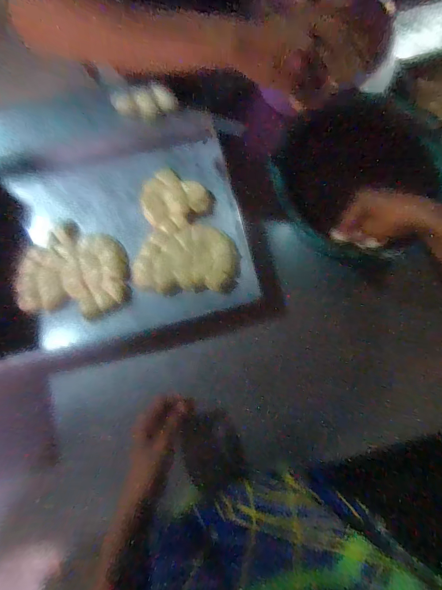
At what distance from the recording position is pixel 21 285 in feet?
2.033

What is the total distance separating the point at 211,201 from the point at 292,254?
0.202 metres

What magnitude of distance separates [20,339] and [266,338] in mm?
524

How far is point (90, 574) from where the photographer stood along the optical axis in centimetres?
39.8

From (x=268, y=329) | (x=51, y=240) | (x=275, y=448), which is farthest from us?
(x=51, y=240)

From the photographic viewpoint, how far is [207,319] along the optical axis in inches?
22.95

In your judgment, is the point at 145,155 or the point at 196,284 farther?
the point at 145,155

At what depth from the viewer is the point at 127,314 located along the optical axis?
0.583m

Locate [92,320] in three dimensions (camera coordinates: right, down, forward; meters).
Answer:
(-0.241, 0.047, 0.583)

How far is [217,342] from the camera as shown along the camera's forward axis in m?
0.575

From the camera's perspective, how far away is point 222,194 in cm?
62.1

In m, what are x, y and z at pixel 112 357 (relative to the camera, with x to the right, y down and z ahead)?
(-0.196, 0.111, 0.564)

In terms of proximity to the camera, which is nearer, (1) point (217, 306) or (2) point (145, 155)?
(1) point (217, 306)

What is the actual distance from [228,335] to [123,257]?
0.258 m

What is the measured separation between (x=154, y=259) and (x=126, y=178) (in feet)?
0.678

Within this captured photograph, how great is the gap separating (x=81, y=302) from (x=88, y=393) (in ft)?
0.550

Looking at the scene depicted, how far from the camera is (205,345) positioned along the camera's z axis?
575 mm

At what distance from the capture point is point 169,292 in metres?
0.590

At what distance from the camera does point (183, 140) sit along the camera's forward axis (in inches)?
26.21

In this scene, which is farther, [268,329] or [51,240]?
[51,240]

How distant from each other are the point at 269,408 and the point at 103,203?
1.686 feet

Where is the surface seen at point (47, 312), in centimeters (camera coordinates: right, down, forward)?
(-33.9, 3.3, 61.5)

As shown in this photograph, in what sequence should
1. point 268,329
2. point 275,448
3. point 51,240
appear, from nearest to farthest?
point 275,448
point 268,329
point 51,240
